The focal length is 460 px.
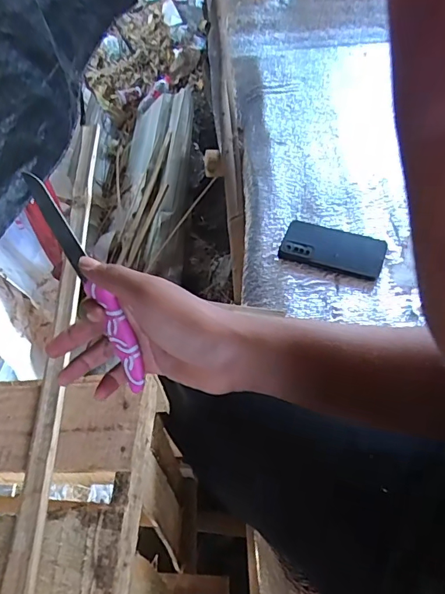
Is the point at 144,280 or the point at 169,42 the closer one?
the point at 144,280

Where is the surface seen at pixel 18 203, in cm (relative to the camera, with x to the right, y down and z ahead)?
(-42.6, -19.5, 95.7)

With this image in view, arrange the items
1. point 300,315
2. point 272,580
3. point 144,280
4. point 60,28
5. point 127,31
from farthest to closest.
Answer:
1. point 127,31
2. point 60,28
3. point 300,315
4. point 272,580
5. point 144,280

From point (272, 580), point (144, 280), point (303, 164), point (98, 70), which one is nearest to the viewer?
point (144, 280)

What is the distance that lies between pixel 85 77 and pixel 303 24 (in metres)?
1.306

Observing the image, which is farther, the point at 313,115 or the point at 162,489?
the point at 313,115

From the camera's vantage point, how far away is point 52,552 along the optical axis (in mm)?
369

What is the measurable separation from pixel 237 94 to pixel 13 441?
2.905ft

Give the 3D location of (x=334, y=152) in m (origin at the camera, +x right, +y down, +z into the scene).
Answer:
(0.205, -0.265, 0.842)

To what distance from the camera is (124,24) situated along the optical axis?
247.7cm

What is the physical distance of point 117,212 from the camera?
1655mm

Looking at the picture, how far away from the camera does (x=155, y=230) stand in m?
1.405

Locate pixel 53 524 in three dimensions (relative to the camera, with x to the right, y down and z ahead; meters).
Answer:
(-0.140, 0.189, 0.381)

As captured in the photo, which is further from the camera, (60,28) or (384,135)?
(384,135)

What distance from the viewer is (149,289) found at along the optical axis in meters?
0.288

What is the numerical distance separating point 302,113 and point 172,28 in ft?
5.721

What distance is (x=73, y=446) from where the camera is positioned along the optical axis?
0.415 meters

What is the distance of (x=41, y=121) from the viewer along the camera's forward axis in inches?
37.96

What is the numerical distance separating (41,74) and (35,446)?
840 mm

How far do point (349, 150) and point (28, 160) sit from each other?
0.845m

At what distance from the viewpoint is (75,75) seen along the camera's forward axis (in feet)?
3.829

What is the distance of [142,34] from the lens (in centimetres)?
238.8

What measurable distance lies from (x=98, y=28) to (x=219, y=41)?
40.8 centimetres
